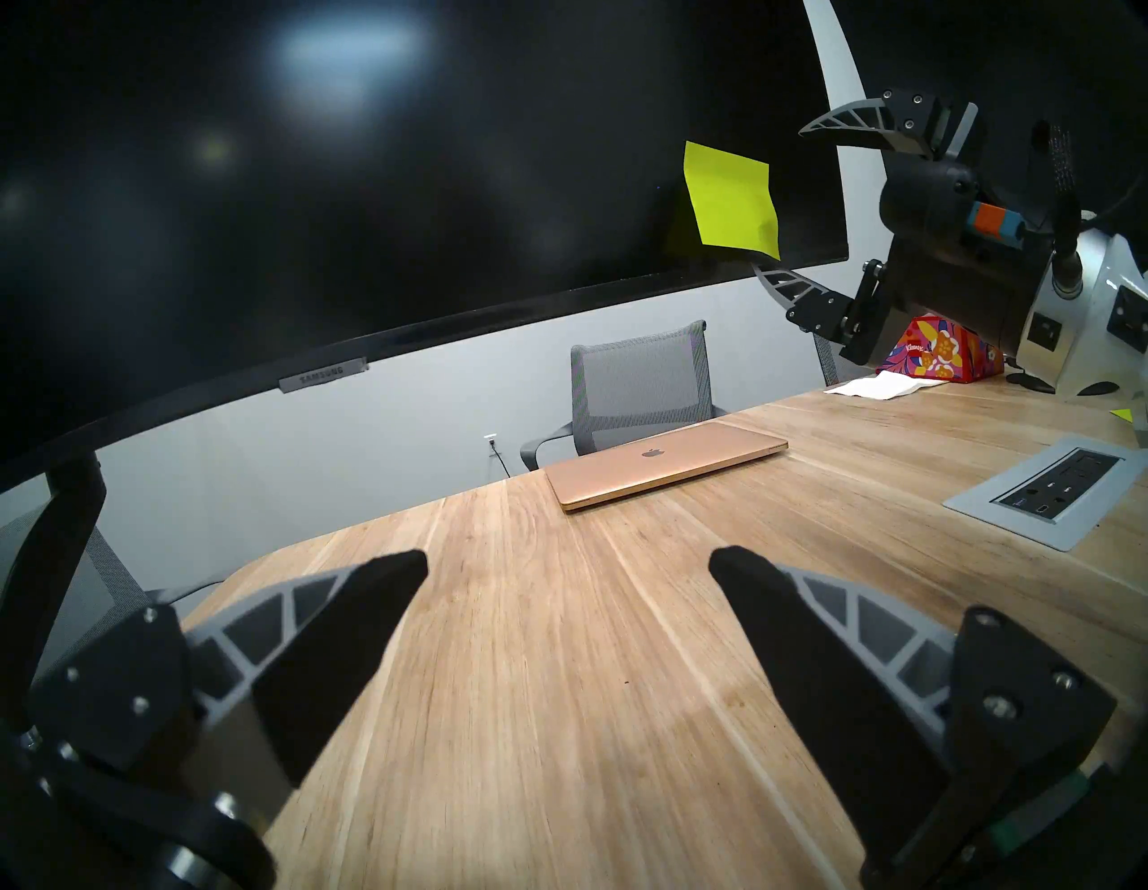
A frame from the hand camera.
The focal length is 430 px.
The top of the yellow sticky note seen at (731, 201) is 30 centimetres above the table.
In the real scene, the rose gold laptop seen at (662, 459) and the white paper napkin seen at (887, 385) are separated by 51 centimetres, point to point.
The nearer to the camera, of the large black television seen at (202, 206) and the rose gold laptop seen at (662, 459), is the large black television.
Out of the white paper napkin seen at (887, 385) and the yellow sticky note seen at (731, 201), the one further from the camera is the white paper napkin.
